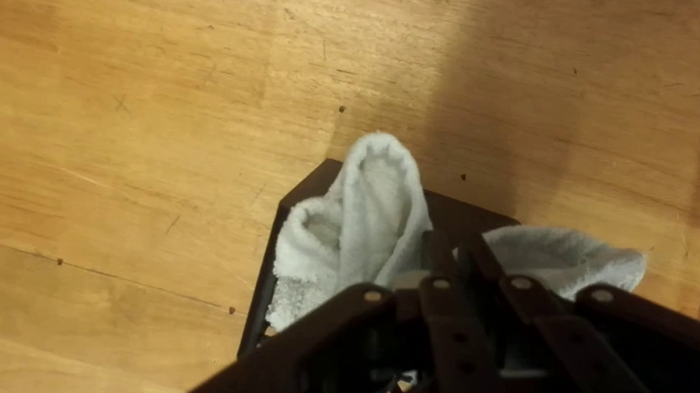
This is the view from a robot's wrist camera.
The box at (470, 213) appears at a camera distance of 30.5 cm.
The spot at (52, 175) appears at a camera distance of 35.4 cm.
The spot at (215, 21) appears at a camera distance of 31.7 cm.
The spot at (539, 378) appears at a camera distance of 8.9 cm.
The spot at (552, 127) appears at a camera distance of 30.7 cm.
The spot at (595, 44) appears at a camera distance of 29.4 cm.
